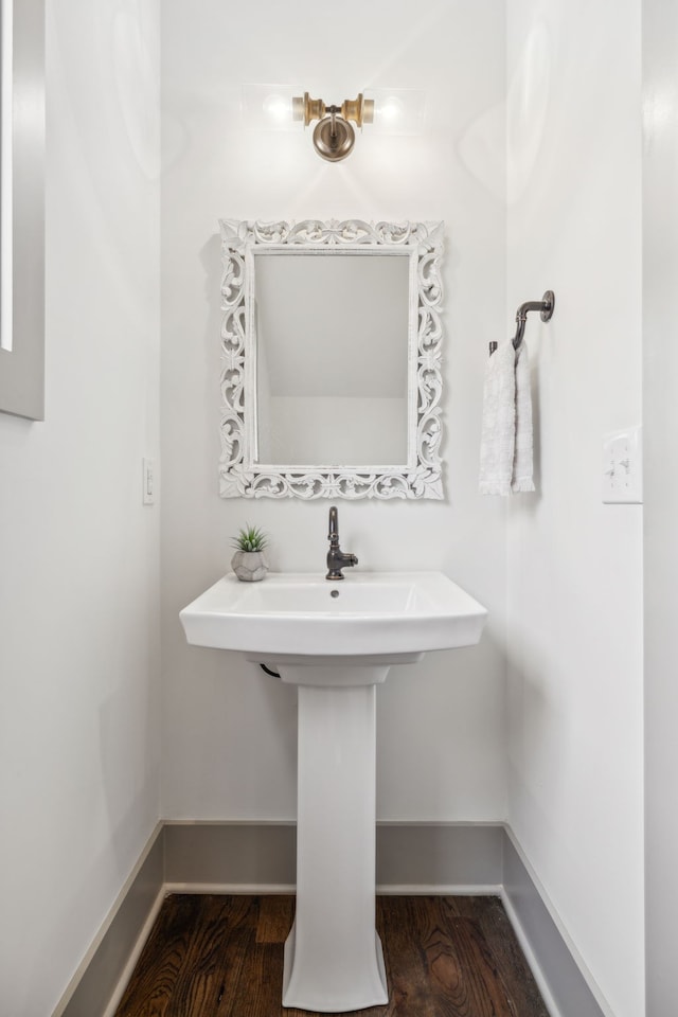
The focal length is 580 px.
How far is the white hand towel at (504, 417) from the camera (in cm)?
133.9
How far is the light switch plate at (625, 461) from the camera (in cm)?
91.4
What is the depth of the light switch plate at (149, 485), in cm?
152.4
